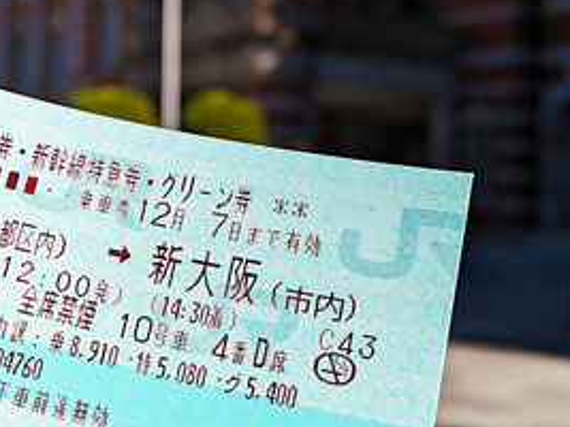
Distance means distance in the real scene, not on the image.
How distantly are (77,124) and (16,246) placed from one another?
0.69ft

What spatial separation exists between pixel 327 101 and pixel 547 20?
4.90 metres

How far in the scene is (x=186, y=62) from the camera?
2114 cm

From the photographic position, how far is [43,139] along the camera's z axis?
58.7 inches

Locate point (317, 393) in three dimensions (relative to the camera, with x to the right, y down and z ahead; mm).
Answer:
(41, 257, 1485)

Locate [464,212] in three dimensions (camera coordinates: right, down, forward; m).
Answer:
(0.25, 0.00, 1.48)

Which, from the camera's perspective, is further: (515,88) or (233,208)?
(515,88)

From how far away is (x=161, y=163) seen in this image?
1.53 meters

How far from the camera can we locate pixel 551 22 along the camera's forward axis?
22.2m

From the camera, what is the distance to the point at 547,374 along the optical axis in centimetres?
1206

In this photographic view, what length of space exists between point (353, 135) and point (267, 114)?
27.3 ft

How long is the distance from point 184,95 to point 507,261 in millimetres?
7296

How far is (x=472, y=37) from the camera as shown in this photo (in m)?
22.8

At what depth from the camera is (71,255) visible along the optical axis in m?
1.50

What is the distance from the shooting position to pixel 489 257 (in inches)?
779

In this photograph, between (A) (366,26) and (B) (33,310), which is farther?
(A) (366,26)

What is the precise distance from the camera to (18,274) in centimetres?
149

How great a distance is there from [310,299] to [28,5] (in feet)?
121

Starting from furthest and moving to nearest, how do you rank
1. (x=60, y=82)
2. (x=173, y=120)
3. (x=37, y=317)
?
1. (x=60, y=82)
2. (x=173, y=120)
3. (x=37, y=317)

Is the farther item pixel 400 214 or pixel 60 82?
pixel 60 82

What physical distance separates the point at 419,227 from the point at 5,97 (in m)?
0.64

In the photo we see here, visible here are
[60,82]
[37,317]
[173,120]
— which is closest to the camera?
[37,317]

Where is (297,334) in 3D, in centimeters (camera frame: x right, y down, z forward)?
(1, 17, 150)
